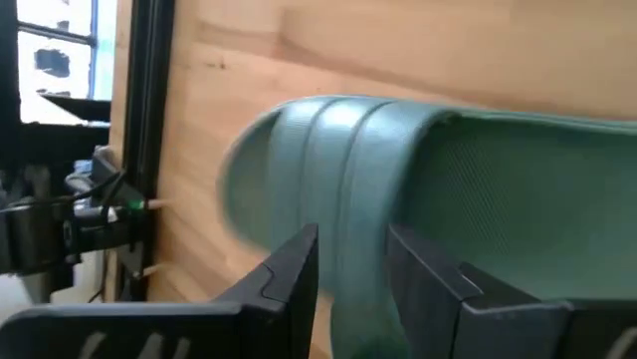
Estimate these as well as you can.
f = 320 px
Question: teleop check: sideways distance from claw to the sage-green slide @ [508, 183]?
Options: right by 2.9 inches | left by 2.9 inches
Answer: right by 2.9 inches

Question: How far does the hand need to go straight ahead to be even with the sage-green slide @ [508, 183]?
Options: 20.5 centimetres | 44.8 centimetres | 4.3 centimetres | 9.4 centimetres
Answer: 4.3 centimetres

